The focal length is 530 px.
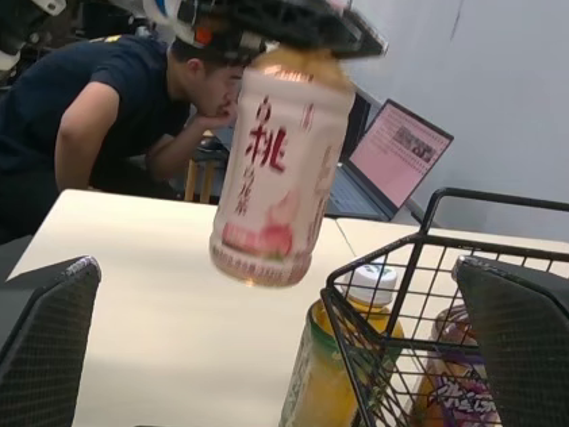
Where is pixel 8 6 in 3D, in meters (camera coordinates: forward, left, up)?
(0.320, 0.174, 0.131)

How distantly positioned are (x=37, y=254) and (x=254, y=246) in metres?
0.36

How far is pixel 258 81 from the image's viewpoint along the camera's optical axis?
0.856 feet

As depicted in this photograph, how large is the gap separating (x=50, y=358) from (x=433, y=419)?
12.75 inches

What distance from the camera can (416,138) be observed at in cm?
117.7

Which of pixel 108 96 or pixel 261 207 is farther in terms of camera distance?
pixel 108 96

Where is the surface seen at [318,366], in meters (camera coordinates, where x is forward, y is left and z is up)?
(0.325, -0.020, -0.094)

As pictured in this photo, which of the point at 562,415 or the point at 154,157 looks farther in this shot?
the point at 154,157

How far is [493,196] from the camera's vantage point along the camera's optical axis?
0.24 metres

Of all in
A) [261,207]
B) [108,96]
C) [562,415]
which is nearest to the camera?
[562,415]

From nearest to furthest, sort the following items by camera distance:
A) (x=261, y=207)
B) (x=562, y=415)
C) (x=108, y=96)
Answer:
(x=562, y=415) → (x=261, y=207) → (x=108, y=96)

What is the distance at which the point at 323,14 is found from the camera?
25.8cm

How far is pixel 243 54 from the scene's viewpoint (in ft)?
0.98

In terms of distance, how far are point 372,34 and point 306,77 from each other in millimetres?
40

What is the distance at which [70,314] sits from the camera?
0.08 metres

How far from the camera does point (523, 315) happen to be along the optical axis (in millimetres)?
85

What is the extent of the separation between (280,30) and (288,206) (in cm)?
8.8

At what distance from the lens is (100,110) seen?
1114 mm

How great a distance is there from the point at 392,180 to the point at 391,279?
918 mm

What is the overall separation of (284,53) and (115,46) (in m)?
1.09

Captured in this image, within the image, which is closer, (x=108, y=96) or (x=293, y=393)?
(x=293, y=393)

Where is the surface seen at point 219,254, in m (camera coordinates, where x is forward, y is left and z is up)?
(0.295, 0.037, -0.023)

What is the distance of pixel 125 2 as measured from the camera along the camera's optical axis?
0.33 metres
